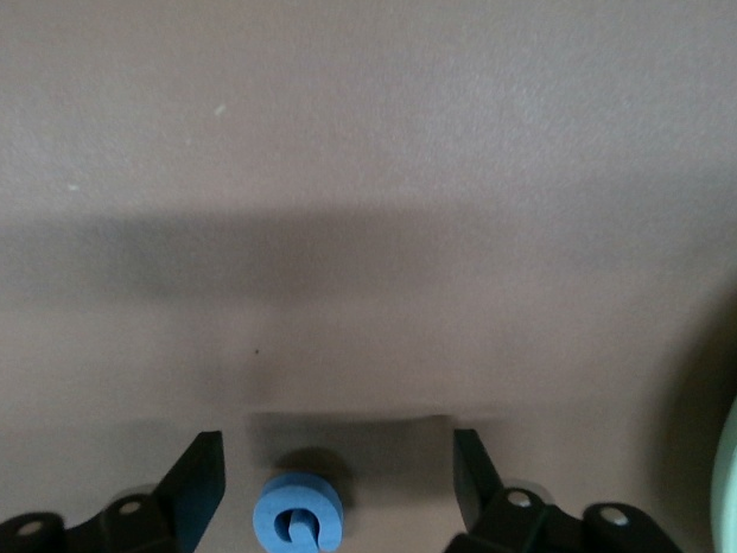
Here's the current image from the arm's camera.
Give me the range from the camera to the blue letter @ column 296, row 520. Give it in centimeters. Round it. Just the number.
16
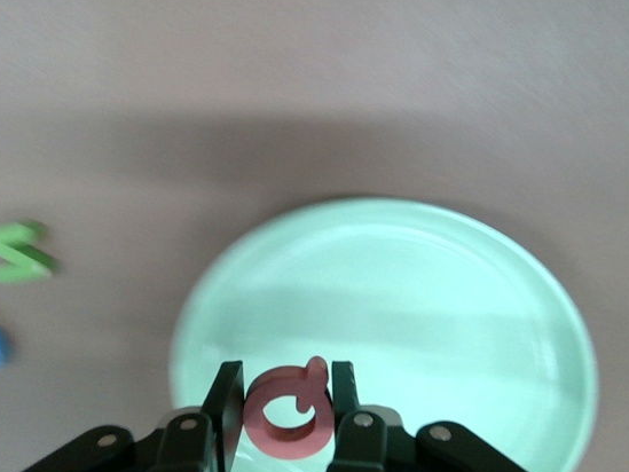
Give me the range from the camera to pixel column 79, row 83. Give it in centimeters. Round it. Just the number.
21
